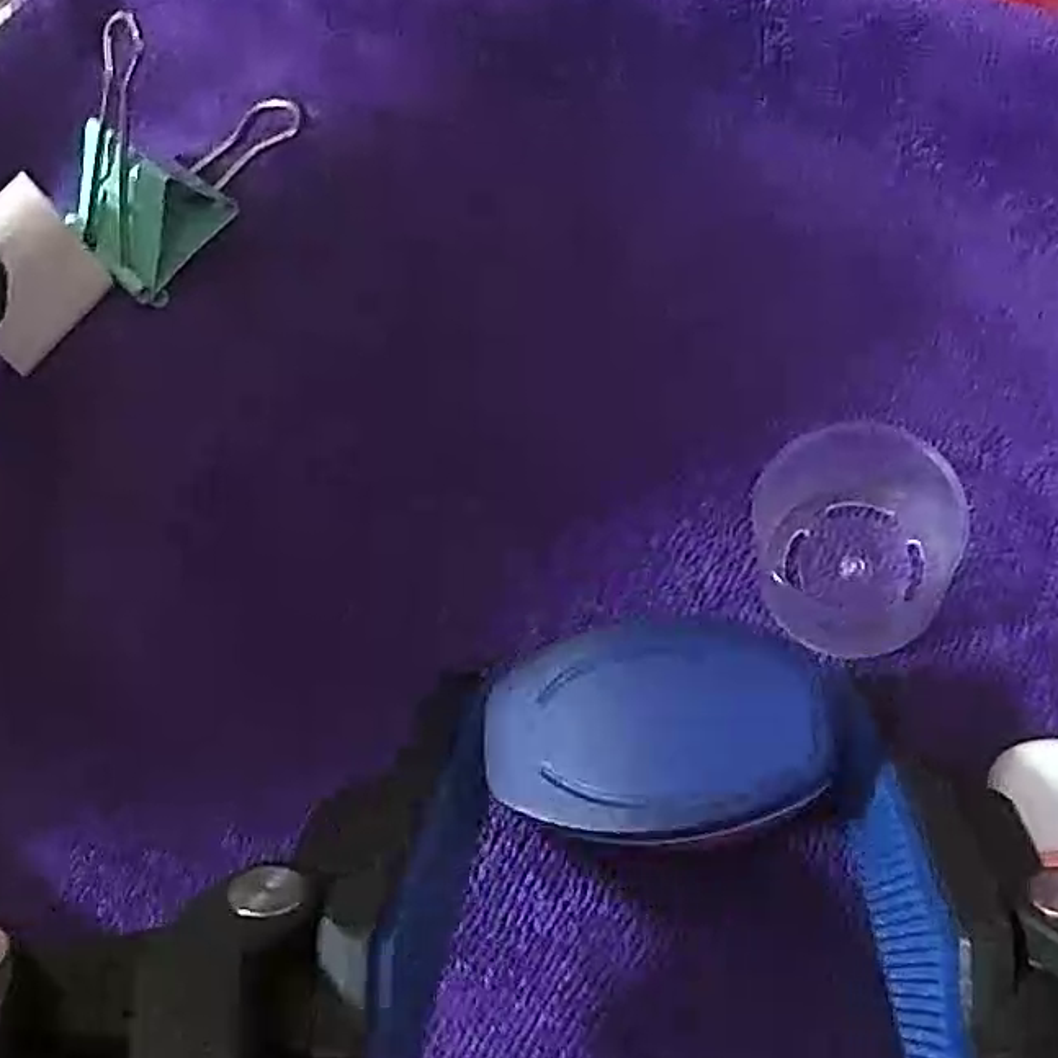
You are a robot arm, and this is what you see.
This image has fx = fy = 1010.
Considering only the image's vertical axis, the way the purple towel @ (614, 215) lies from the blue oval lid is up.
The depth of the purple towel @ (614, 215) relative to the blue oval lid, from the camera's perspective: farther.
